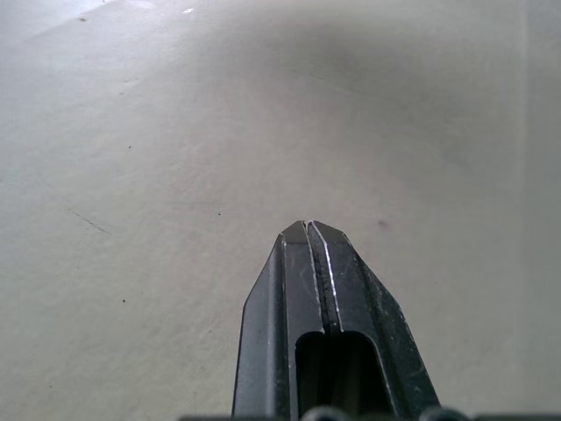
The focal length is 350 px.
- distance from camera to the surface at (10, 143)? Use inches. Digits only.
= 6.5
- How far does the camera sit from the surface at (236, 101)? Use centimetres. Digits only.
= 20.5
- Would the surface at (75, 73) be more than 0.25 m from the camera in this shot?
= Nope
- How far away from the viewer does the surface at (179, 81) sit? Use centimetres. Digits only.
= 21.0
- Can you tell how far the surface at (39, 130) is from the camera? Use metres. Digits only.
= 0.172
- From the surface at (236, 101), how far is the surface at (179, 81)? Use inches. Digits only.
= 1.5
